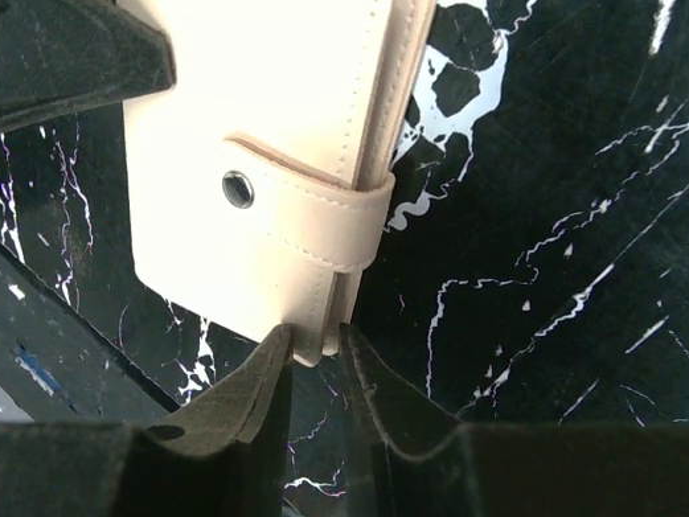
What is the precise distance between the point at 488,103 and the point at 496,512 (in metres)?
0.092

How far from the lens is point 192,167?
0.443 feet

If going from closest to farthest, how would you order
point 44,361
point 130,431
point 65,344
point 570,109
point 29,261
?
point 130,431 → point 570,109 → point 29,261 → point 65,344 → point 44,361

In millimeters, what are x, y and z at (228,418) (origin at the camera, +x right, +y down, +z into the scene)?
(-18, 25, 80)

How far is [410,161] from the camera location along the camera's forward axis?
0.405 feet

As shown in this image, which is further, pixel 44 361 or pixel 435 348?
pixel 44 361

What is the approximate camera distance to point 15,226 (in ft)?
0.764

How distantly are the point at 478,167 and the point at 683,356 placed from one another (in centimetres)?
5.8

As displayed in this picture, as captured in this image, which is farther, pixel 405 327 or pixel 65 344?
pixel 65 344

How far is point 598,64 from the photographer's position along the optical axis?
97mm

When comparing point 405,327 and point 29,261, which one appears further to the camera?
point 29,261

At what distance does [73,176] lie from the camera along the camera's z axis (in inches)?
7.63

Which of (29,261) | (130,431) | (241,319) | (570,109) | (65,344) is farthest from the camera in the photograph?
(65,344)

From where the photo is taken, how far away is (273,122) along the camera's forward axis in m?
0.116

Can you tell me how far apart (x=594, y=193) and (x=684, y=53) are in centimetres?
2.8

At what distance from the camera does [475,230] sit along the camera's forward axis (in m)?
0.122

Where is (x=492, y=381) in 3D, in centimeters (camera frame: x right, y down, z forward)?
(3.9, 3.2, 13.6)

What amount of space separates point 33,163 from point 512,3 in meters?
0.190

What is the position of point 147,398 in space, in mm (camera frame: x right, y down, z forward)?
(-93, 66, 239)

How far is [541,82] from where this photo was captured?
103 millimetres

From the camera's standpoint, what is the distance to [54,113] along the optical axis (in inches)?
4.47

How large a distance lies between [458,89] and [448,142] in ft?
0.038

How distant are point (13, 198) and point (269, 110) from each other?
0.559ft
